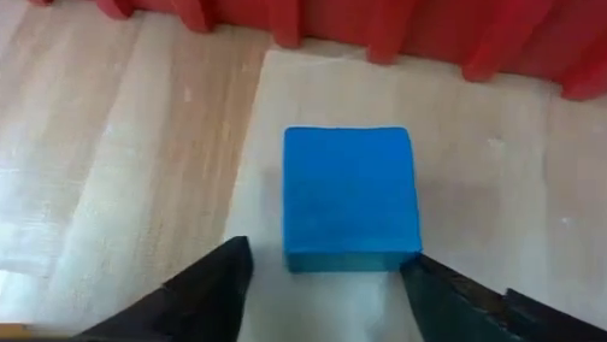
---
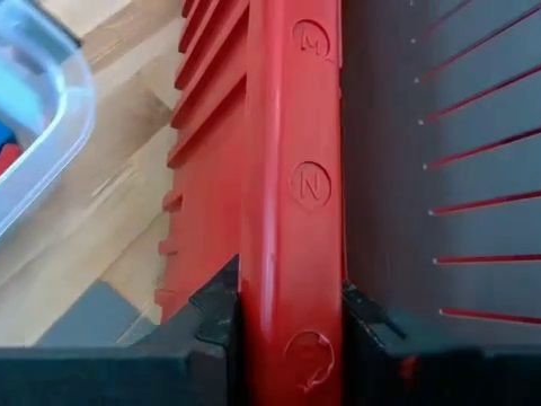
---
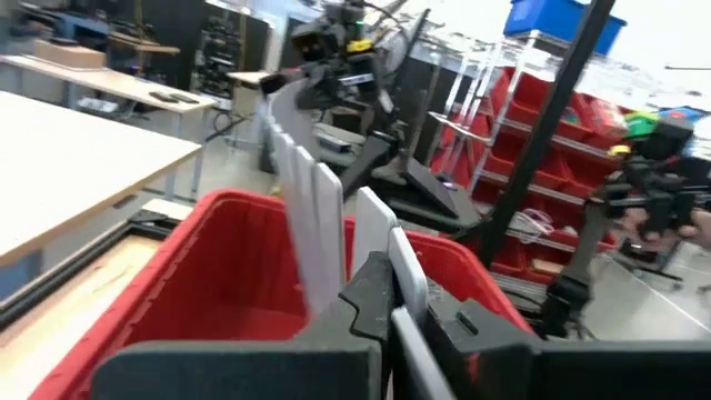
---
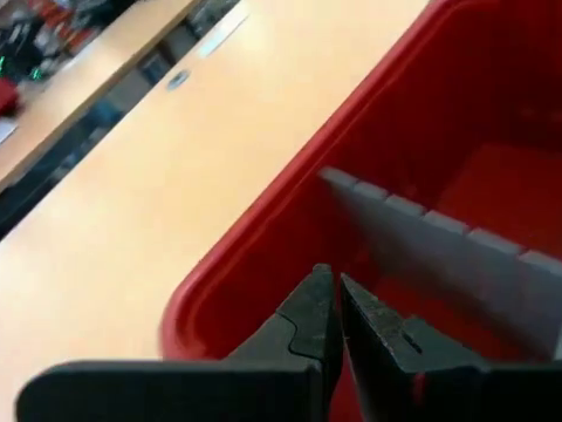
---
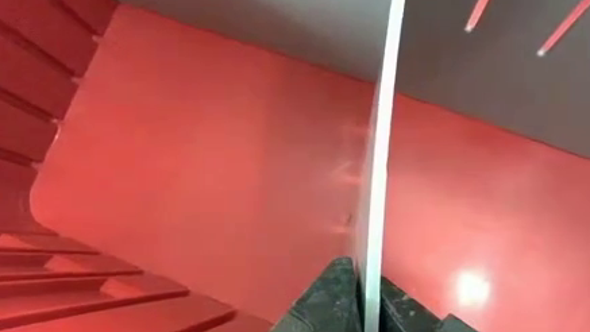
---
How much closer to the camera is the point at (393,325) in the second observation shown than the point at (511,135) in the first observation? 2.3 in
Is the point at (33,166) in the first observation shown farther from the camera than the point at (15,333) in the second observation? Nope
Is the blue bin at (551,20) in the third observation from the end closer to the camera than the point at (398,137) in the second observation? Nope
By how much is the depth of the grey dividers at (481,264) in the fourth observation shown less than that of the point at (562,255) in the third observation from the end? 86.8 in
